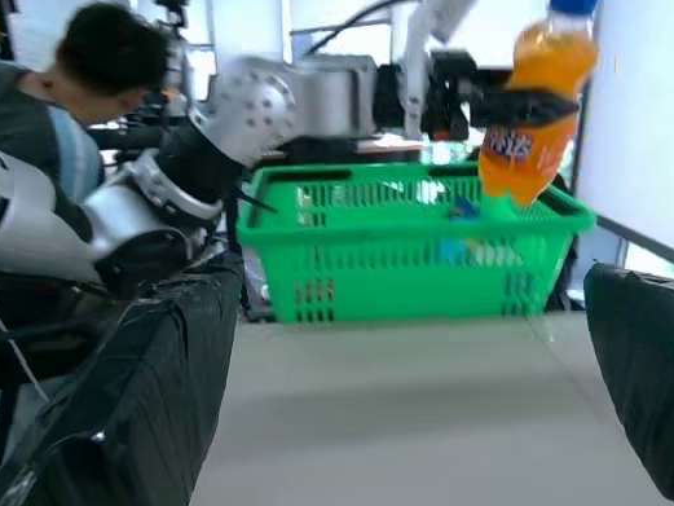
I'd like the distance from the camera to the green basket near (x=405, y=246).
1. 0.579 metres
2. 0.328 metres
1

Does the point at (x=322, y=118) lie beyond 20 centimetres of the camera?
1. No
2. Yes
2

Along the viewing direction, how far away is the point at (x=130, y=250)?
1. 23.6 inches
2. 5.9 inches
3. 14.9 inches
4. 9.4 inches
3

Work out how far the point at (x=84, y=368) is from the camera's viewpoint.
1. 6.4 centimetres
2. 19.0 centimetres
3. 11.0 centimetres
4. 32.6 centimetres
1

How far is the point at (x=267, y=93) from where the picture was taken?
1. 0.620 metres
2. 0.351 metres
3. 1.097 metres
2

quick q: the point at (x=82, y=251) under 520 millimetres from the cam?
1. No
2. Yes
2

